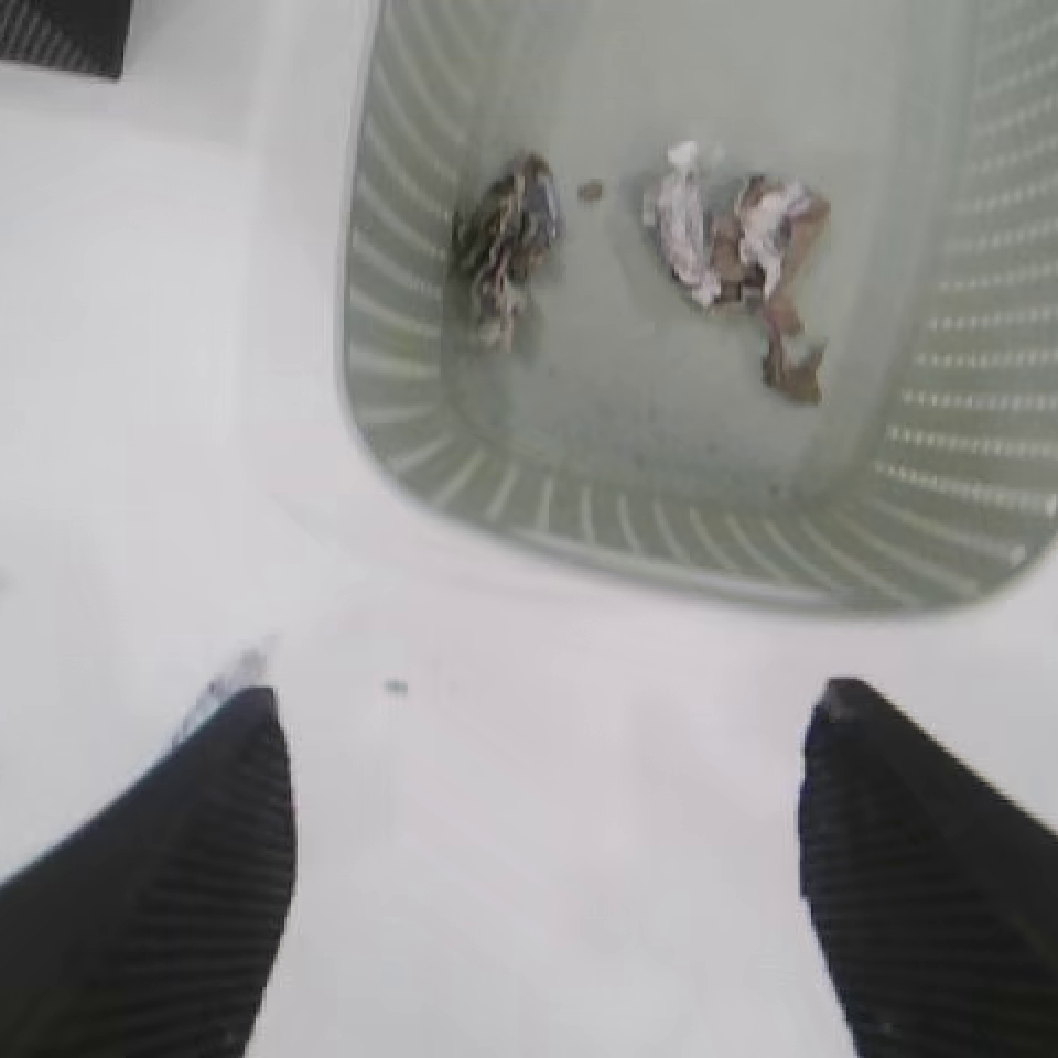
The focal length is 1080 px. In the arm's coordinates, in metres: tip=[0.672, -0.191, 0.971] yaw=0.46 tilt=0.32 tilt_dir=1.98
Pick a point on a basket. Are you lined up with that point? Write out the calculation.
Basket: at (397, 331)
Where the gripper would land: (527, 572)
Offset right in the picture ≈ -0.028 m
Offset up in the picture ≈ 0.047 m
Picture right, in the arm's axes = (cos(yaw), sin(yaw)) = (cos(0.46), sin(0.46)) = (0.896, 0.444)
Picture up, in the arm's axes = (-sin(yaw), cos(yaw)) = (-0.444, 0.896)
Move = offset right × picture right + offset up × picture up = -0.028 × (0.896, 0.444) + 0.047 × (-0.444, 0.896) = (-0.046, 0.030) m
Target = tip + move = (0.672, -0.191) + (-0.046, 0.030) = (0.626, -0.161) m
Distance to move = √((-0.046)² + 0.030²) = 0.055 m
Lined up (within 0.02 m)? 0.055 ≥ 0.02, so no
